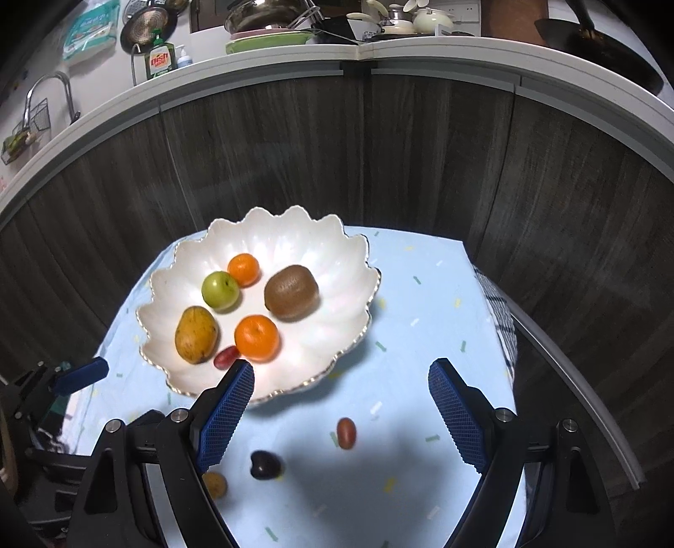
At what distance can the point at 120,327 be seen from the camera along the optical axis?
28.9 centimetres

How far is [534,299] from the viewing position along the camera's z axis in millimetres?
319

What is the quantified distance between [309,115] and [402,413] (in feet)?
1.879

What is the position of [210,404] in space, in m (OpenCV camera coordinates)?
(-0.045, 0.040, 0.076)

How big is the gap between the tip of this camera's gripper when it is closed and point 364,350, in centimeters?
14.9

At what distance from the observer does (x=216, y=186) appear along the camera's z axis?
1.590ft

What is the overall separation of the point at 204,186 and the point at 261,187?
133mm

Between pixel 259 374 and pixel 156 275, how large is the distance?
0.624 feet

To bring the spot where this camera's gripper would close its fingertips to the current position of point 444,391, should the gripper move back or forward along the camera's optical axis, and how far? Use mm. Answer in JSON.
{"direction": "back", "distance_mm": 37}

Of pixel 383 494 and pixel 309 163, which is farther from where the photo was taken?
pixel 309 163

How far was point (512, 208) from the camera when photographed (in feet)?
0.994

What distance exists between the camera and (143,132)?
32.1 cm

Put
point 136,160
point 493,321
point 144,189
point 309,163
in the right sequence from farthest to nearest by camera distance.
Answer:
point 309,163 > point 144,189 > point 136,160 > point 493,321

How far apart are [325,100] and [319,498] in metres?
0.665

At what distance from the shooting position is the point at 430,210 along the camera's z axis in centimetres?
47.3

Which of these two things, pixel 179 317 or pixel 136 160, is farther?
pixel 136 160

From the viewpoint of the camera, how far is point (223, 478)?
0.175 metres

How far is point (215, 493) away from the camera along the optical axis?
0.502 feet

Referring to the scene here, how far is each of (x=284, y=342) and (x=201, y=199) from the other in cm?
40.7

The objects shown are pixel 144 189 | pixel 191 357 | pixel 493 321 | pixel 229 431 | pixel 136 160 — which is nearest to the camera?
pixel 229 431

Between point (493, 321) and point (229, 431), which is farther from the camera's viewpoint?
point (493, 321)

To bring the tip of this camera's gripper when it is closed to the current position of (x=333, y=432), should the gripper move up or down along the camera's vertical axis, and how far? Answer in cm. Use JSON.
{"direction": "down", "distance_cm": 9.4}

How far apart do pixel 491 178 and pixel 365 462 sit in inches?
15.63

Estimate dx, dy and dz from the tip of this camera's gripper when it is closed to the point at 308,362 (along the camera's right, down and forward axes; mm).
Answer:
(-33, 36, 121)

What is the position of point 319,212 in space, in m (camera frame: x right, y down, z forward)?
(-0.057, -0.202, 0.662)

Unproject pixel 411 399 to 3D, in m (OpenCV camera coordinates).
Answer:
(0.069, 0.106, 0.229)

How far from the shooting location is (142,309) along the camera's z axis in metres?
0.237
